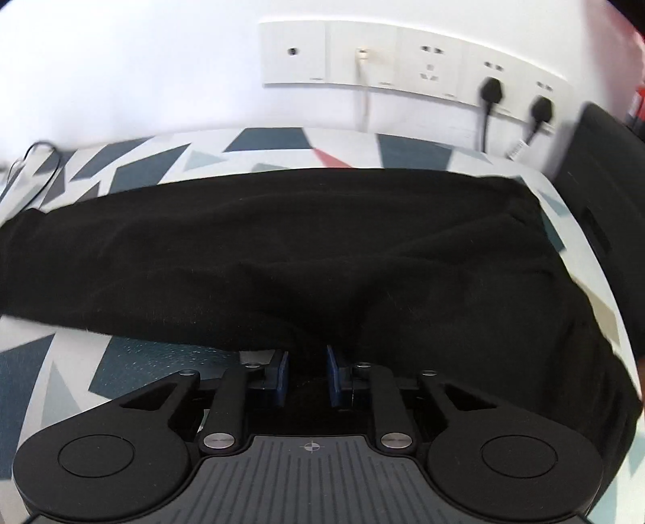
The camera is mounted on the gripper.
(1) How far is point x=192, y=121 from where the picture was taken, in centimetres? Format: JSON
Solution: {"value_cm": 39.8}
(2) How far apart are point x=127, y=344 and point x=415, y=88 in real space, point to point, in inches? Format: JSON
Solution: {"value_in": 16.1}
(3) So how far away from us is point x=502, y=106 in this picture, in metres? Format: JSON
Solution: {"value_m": 0.293}
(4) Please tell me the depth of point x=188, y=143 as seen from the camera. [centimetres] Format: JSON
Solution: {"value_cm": 36.5}
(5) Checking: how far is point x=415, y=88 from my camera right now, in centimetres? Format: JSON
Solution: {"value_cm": 31.2}
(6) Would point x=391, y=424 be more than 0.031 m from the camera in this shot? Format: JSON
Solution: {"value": true}
